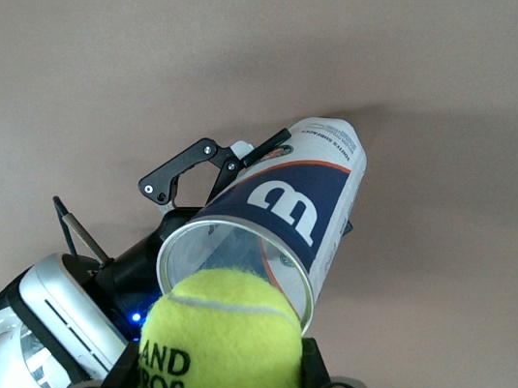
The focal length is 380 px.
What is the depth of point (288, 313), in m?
0.141
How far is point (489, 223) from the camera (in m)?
0.314
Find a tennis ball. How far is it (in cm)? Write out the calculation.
Pixel: (220, 342)
Edge pixels: (140, 358), (300, 358)
Span in pixels = 300 - 140 = 160 px
Real span: about 5.5 cm
Distance = focal length * real span / span in pixels = 380 * 5.5 / 160 = 13.1 cm
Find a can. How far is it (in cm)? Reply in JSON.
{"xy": [276, 224], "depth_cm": 16.9}
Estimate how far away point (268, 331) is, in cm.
12.7
